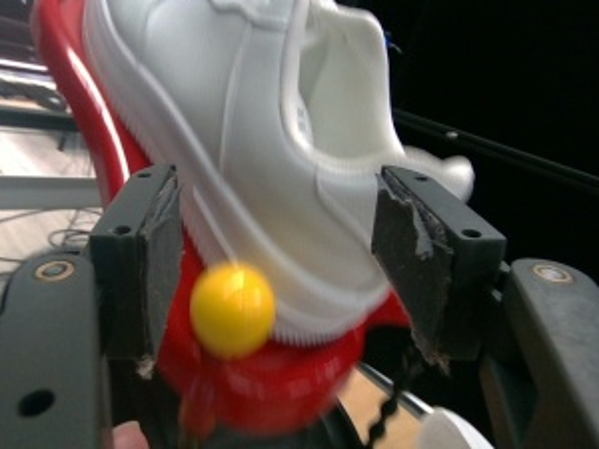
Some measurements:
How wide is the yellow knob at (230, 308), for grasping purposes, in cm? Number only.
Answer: 3.1
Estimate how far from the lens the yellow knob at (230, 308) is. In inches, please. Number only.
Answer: 6.1
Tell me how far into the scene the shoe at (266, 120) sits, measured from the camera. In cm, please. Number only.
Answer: 17.5
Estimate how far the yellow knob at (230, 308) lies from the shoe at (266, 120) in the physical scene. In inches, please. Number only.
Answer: 3.0
